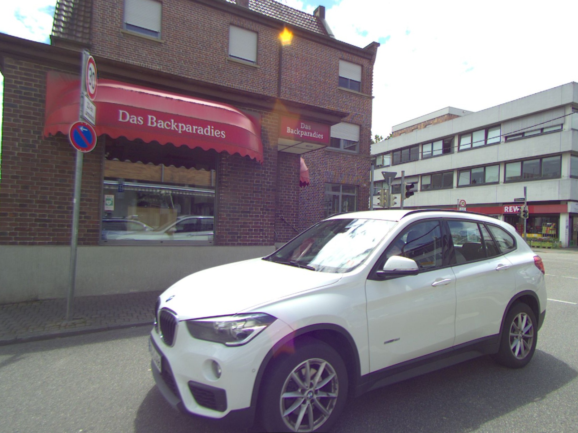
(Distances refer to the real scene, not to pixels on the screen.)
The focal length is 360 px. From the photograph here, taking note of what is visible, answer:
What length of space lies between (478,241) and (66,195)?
6484 millimetres

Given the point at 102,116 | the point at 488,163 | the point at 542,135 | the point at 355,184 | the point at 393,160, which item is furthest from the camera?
the point at 393,160

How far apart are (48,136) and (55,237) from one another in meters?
1.68

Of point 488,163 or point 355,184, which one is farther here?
point 488,163

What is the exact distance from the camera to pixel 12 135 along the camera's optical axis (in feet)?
19.6

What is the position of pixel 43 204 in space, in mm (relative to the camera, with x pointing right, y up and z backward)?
(-4199, 190, -6165)

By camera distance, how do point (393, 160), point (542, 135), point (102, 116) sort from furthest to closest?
point (393, 160)
point (542, 135)
point (102, 116)

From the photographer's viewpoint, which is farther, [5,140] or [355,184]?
[355,184]

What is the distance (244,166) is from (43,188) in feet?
12.2

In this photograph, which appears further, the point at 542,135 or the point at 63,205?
the point at 542,135

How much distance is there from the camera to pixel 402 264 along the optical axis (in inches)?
121

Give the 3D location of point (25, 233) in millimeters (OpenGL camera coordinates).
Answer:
(-4436, -270, -6068)

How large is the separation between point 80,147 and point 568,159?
38423 mm

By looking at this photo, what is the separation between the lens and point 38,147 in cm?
612

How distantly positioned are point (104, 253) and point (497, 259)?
6253 mm

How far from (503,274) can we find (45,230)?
691cm

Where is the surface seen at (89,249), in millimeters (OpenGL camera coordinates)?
(-3578, -569, -6464)

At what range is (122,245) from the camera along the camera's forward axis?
6.76 metres

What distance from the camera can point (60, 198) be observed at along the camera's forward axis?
628cm

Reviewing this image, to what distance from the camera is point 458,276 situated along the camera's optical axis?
3192 millimetres

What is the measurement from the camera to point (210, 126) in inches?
256

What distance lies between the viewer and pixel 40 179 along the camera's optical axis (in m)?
6.19

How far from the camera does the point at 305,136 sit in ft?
28.5
